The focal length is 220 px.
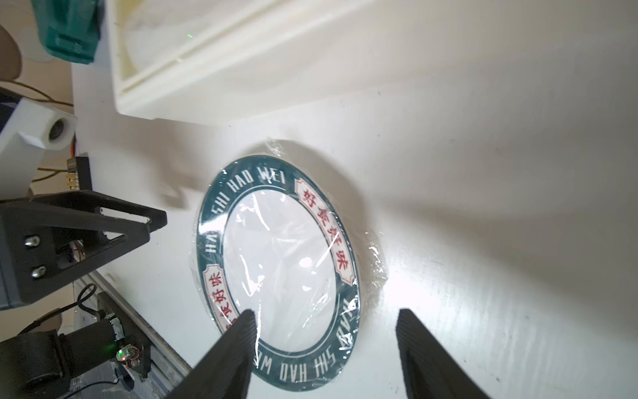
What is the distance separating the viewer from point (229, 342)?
76 mm

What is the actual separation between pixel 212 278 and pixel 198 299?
45 millimetres

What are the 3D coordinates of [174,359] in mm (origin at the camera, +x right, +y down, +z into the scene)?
(-208, 215, 317)

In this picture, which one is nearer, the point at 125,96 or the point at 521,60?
the point at 521,60

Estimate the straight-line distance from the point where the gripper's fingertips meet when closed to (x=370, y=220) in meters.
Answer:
0.07

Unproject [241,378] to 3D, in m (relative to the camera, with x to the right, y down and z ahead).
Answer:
(-0.030, 0.063, 0.084)

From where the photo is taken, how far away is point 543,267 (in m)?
0.10

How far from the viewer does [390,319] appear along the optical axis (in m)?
0.14

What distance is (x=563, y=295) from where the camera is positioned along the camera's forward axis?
4.02 inches

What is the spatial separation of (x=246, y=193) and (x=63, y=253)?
0.535ft

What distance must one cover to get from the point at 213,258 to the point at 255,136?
4.95 inches

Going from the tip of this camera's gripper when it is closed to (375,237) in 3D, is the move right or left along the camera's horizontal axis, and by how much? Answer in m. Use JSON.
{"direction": "right", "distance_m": 0.034}

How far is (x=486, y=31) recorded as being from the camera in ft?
0.34

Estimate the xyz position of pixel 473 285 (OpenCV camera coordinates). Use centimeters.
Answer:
(8.2, 4.4, 11.9)

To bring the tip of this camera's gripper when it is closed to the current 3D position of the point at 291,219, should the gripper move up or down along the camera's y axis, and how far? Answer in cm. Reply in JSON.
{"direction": "up", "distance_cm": 3.5}

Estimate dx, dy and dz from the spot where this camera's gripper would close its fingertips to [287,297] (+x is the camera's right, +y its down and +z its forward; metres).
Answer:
(-0.027, 0.025, 0.086)

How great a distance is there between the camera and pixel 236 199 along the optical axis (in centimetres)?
19.9

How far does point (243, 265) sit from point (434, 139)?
0.18 metres

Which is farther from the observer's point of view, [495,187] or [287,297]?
[287,297]

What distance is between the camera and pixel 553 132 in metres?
0.10

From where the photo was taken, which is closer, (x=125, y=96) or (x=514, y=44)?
(x=514, y=44)

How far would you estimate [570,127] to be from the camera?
95 mm

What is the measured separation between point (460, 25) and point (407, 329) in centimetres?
13.3

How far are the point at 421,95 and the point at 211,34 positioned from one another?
10.2 cm

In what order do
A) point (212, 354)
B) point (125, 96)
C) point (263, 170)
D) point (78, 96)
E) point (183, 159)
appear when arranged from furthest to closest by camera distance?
point (78, 96), point (183, 159), point (263, 170), point (125, 96), point (212, 354)

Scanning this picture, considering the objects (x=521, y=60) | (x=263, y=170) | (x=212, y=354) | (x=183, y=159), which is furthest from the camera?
(x=183, y=159)

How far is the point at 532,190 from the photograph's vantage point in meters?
0.10
